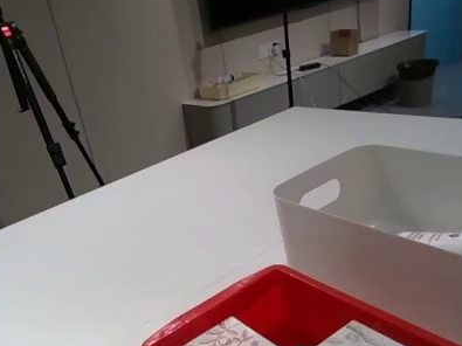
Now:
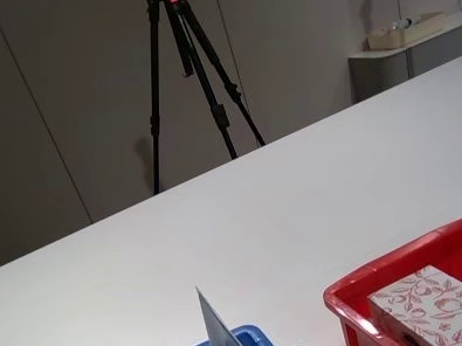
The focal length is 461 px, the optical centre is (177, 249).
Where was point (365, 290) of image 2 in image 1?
[178, 342]
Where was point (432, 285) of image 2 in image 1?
[232, 336]
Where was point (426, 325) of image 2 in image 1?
out of view
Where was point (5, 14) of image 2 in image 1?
out of view
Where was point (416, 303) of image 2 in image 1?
out of view
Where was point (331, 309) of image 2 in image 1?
out of view
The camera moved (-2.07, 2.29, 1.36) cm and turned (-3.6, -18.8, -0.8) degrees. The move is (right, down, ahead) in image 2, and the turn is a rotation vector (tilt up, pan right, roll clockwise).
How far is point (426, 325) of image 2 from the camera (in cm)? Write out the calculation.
Match in image 1: out of view, so can't triangulate
Depth ≈ 28.9 cm
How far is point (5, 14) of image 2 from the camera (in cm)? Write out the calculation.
Match in image 1: out of view, so can't triangulate
Depth ≈ 133.3 cm
